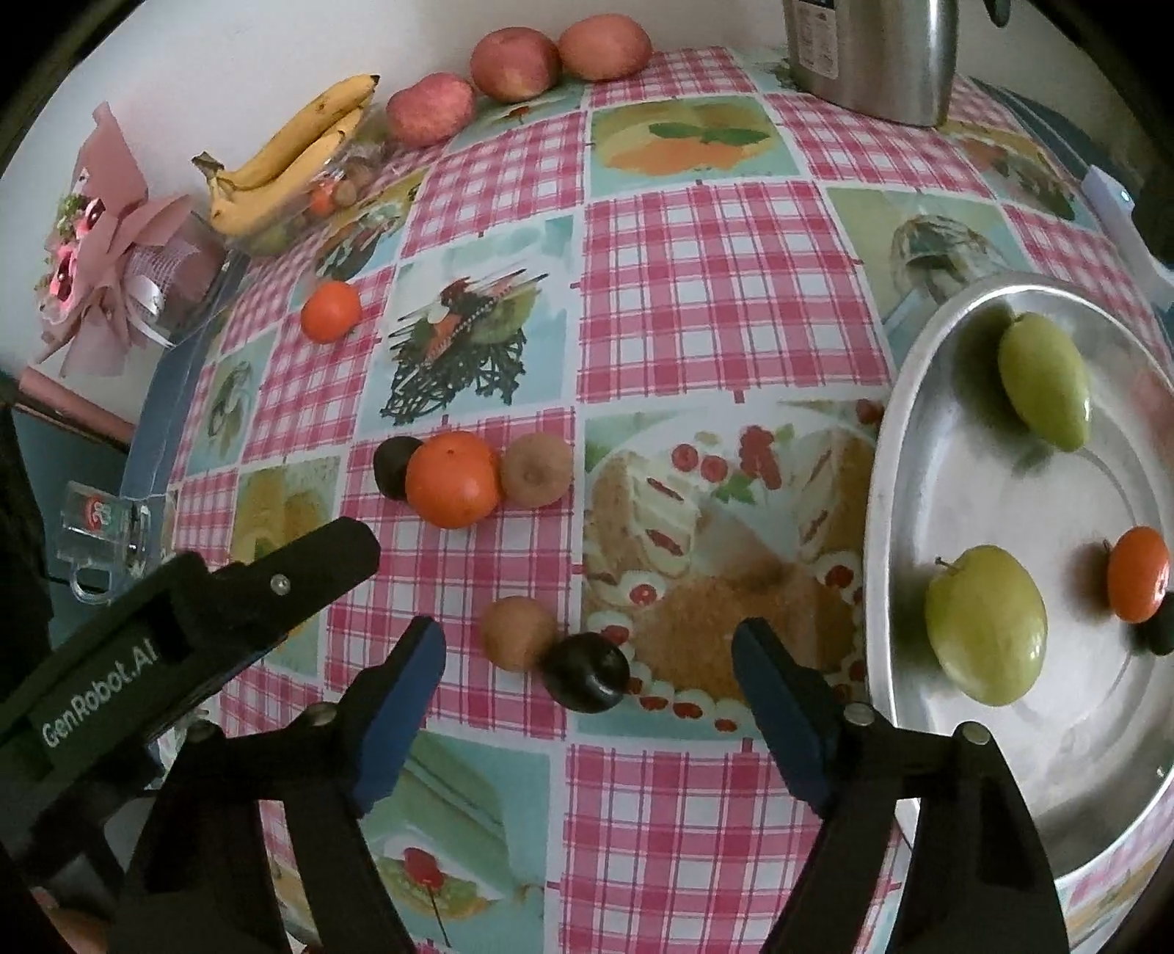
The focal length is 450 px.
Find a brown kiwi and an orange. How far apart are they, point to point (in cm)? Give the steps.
Brown kiwi: pixel (540, 461), depth ~ 14.2 cm
Orange: pixel (450, 481), depth ~ 14.4 cm
Offset in the image plane ~ 3.1 cm
Depth offset = 14.4 - 14.2 = 0.2 cm
Straight-line distance = sqrt(offset in the image plane**2 + depth offset**2) = sqrt(3.1**2 + 0.2**2) = 3.1 cm
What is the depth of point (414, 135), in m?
0.26
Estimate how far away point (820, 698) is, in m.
0.07
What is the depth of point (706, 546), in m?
0.14
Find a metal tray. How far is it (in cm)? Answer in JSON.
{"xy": [960, 475], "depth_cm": 11.4}
